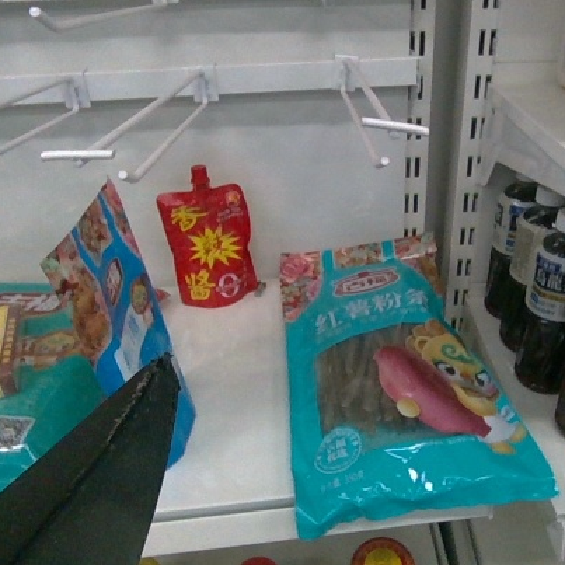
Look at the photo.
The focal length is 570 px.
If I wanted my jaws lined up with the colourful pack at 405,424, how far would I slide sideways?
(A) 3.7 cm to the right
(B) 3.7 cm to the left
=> (A) 3.7 cm to the right
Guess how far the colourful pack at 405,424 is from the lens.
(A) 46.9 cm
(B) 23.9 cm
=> (A) 46.9 cm
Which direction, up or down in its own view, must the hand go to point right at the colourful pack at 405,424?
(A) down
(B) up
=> (A) down
